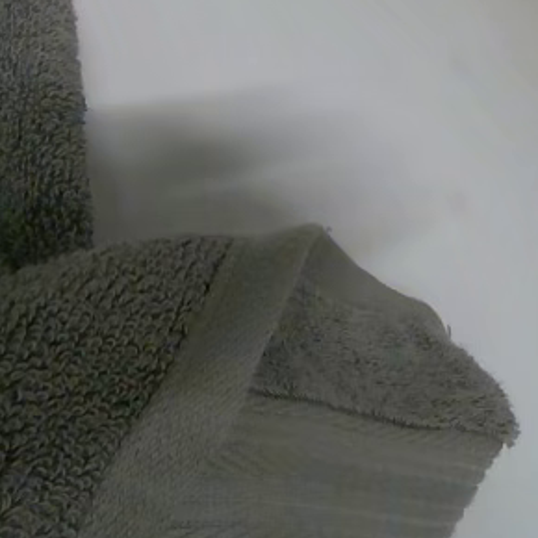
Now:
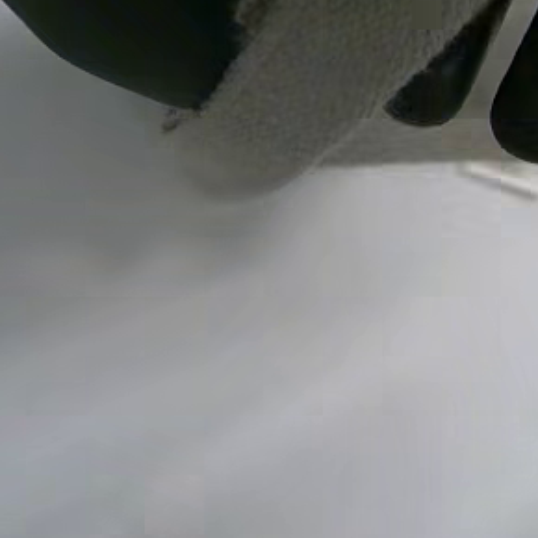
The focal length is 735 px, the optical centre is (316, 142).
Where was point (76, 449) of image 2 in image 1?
out of view
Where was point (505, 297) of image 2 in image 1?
out of view
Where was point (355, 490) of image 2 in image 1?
out of view
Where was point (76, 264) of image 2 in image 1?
out of view
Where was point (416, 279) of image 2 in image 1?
out of view
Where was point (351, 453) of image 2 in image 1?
out of view
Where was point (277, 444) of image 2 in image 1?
out of view
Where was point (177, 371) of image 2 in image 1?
out of view
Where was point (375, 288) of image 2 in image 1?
out of view
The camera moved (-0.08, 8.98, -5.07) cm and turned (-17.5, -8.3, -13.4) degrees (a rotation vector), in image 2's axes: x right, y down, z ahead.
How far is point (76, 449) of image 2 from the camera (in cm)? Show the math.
Same point in image 1: out of view, so can't triangulate
Depth by eye ≈ 28.6 cm
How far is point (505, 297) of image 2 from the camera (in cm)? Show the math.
Same point in image 1: out of view, so can't triangulate
Depth by eye ≈ 38.3 cm
